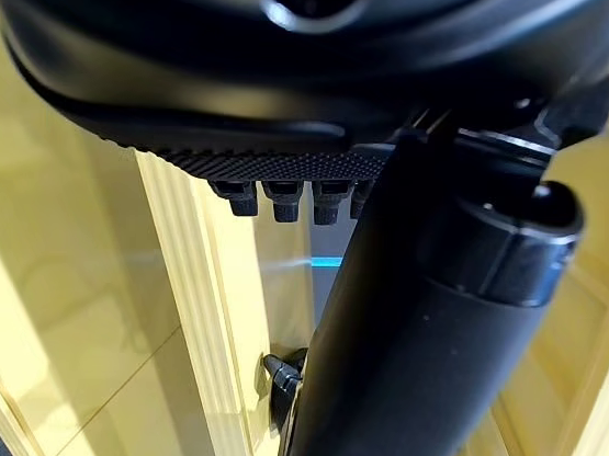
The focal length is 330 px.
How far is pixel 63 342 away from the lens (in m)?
0.594

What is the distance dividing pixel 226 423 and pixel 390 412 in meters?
0.436

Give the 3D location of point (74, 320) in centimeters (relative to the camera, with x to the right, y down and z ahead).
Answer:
(-42.0, 17.0, 61.0)

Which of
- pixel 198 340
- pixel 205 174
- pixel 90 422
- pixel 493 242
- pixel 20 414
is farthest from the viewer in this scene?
pixel 90 422

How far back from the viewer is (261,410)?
484 millimetres

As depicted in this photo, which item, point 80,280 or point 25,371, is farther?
point 80,280

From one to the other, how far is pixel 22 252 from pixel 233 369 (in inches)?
15.98

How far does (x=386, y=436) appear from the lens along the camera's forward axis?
0.246ft

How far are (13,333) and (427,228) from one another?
687 mm

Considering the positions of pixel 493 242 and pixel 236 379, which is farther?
pixel 236 379

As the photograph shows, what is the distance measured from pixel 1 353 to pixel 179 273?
15.66 inches

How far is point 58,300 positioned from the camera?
586 mm

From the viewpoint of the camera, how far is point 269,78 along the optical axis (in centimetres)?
5.5

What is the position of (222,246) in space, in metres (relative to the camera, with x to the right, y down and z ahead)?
(-0.087, 0.020, 0.353)

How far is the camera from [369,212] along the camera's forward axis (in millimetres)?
69

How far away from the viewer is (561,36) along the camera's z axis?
45 millimetres

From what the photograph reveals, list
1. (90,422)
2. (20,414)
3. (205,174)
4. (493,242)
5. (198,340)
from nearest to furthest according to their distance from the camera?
(493,242) < (205,174) < (198,340) < (20,414) < (90,422)

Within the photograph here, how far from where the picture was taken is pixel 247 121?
6.3cm

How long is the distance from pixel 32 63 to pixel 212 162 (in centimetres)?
3.6

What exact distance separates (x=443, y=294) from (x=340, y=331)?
2.6cm

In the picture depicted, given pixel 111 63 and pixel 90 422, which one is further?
pixel 90 422

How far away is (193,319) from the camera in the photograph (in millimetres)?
369

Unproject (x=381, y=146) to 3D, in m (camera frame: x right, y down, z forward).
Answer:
(0.016, -0.017, 0.070)
